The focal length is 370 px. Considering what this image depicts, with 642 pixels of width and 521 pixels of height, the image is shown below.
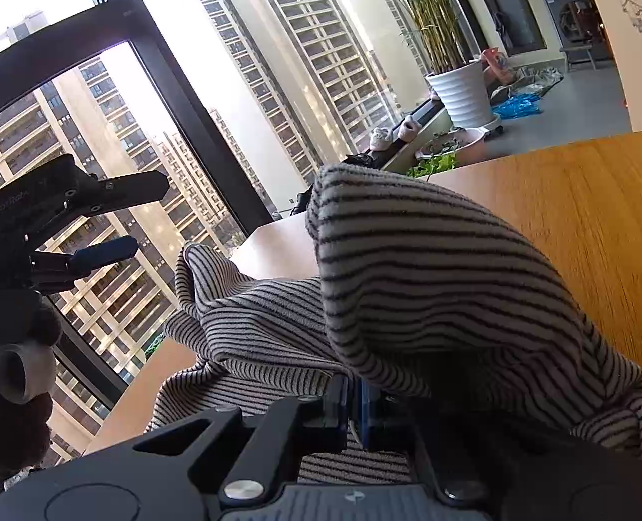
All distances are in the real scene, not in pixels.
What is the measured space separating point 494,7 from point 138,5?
3.45 meters

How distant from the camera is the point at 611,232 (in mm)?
180

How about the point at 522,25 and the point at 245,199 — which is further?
the point at 522,25

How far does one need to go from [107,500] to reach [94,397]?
98.6 centimetres

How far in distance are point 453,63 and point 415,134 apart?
1.635 ft

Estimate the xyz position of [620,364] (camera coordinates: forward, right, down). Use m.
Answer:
(0.089, 0.096, 0.032)

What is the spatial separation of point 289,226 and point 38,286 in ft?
1.03

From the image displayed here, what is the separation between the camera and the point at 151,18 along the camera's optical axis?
0.88 metres

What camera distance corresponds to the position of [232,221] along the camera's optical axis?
1208 mm

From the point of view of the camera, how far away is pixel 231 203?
114.8 cm

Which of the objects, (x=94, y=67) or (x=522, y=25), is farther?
(x=522, y=25)

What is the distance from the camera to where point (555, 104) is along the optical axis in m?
1.89

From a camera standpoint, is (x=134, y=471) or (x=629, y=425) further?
(x=629, y=425)

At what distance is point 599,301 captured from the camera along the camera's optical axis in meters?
0.15

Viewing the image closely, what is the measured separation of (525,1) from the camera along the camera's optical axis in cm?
256.8

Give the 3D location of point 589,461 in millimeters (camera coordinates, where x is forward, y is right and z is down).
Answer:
(50, 51, 38)

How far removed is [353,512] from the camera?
0.05 meters

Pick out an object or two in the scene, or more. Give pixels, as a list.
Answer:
- striped garment [425,273]
- window [116,117]
